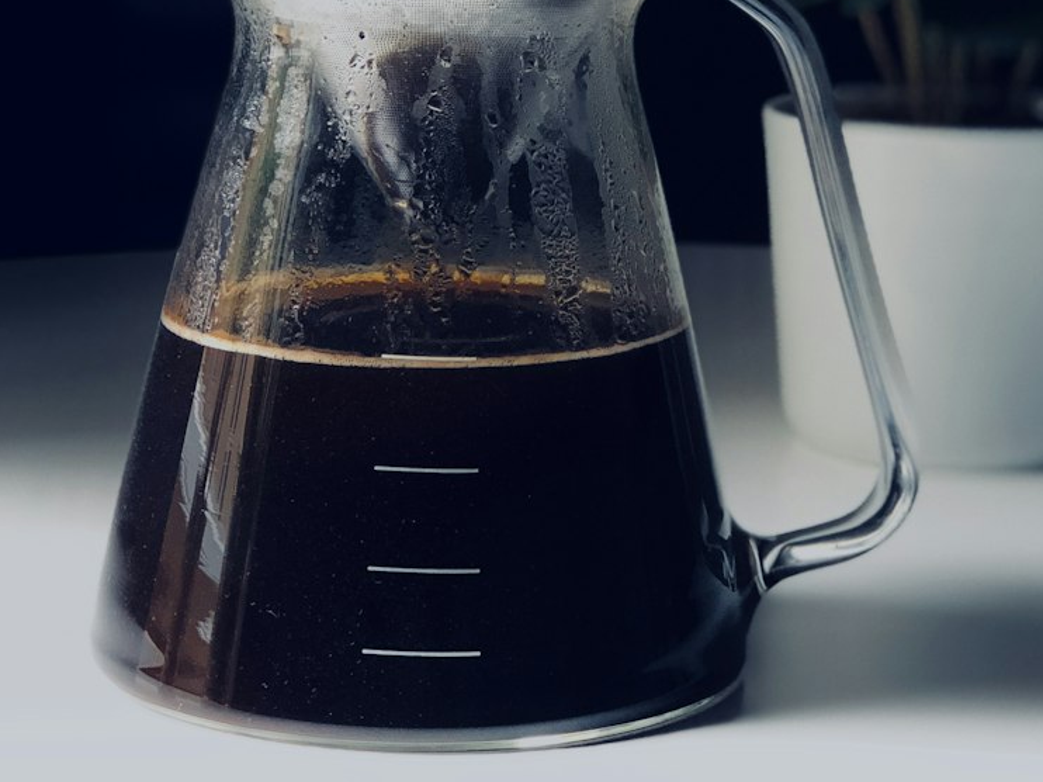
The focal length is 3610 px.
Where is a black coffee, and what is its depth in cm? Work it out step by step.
Pixel: (425, 529)
Edges: (118, 511), (744, 553)
Size in the image = √((744 − 118)² + (553 − 511)²) = 627 px
True size ≈ 11.2 cm
Depth = focal length × true size / size in the image = 3610 × 11.2 / 627 = 64.5 cm
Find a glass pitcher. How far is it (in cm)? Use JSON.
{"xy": [449, 303], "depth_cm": 64.8}
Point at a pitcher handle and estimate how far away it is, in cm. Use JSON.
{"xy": [848, 273], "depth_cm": 69.6}
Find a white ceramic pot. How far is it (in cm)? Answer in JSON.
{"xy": [973, 277], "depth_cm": 85.2}
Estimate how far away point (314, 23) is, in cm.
66.4
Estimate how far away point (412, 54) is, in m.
0.658
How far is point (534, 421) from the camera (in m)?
0.640
